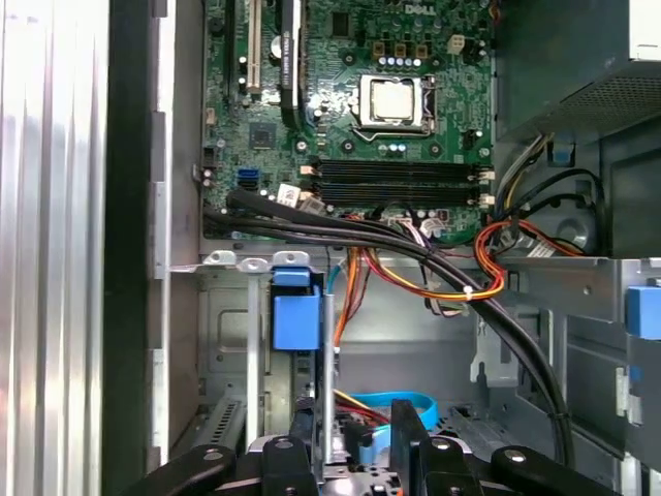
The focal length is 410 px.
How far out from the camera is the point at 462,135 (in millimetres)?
350

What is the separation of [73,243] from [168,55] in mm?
225

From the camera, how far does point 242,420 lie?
294 mm

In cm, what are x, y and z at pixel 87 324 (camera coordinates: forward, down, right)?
(34.1, 6.0, -20.5)

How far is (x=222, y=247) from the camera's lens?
0.342 metres

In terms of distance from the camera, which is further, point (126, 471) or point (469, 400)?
point (469, 400)

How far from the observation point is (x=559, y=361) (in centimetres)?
25.5

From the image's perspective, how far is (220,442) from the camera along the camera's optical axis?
0.844 feet

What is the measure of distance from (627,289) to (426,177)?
0.571 feet

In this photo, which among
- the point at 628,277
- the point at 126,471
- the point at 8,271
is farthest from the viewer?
the point at 8,271

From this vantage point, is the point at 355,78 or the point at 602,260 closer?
the point at 602,260

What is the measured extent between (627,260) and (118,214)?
0.811 feet

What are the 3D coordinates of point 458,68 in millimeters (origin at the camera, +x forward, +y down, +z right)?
(350, -159, 110)

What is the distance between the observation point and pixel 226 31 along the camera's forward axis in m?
0.332

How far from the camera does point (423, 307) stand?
1.186ft

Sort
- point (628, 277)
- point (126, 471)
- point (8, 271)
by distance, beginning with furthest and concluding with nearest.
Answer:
point (8, 271)
point (628, 277)
point (126, 471)

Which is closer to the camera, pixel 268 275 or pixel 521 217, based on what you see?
pixel 268 275

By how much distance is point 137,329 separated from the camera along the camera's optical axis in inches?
6.97

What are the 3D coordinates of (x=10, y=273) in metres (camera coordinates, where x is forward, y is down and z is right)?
(0.337, 0.017, -0.267)

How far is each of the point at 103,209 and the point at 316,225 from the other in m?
0.130

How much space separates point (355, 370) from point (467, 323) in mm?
108

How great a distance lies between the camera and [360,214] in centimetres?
33.3

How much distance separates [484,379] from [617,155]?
22.5 centimetres
